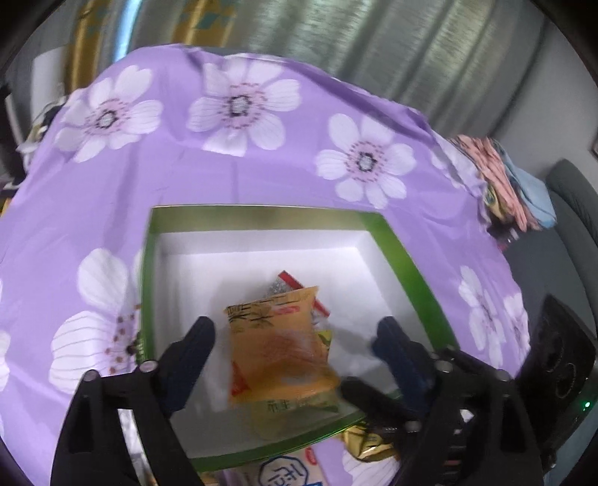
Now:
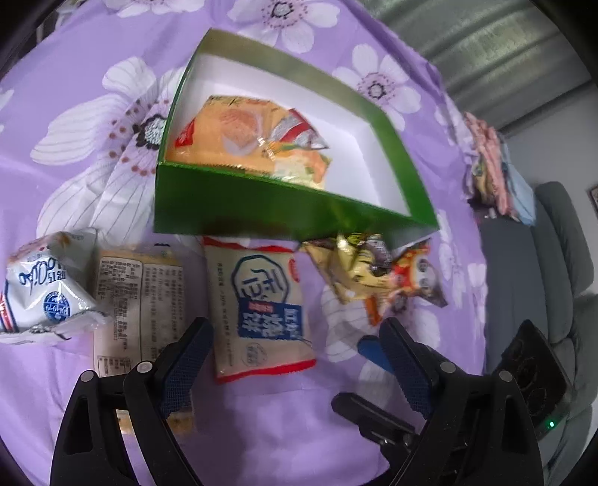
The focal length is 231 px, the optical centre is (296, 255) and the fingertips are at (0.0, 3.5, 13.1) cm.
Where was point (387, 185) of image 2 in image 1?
[397, 296]
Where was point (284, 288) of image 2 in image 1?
[304, 474]
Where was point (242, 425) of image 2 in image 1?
out of view
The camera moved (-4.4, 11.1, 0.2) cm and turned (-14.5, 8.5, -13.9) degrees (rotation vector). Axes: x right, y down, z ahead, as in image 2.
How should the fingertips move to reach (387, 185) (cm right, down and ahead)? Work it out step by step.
Same point in image 1: (397, 296)
Lens distortion: too large to triangulate
Estimated depth ≈ 28.5 cm
Right of the camera ≈ 12.2 cm
Down from the camera ≈ -9.5 cm
Offset = (right, down, depth) - fingertips = (12.2, -9.5, 28.5) - (0.0, 3.5, 13.1) = (12.2, -13.0, 15.4) cm
Is that point where the fingertips would close? no
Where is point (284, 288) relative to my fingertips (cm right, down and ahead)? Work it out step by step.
Same point in image 1: (304, 474)
Lens distortion: too large to triangulate
Estimated depth ≈ 15.6 cm
Right of the camera = (x - centre x) * depth / focal length = (284 - 296) * 15.6 / 231 = -0.8 cm
Down from the camera = (y - centre y) * depth / focal length = (288 - 255) * 15.6 / 231 = 2.2 cm
Offset = (right, down, depth) - fingertips = (-0.8, 2.2, 15.6) - (0.0, 3.5, 13.1) = (-0.8, -1.3, 2.5) cm
Is that point where the fingertips would close? no
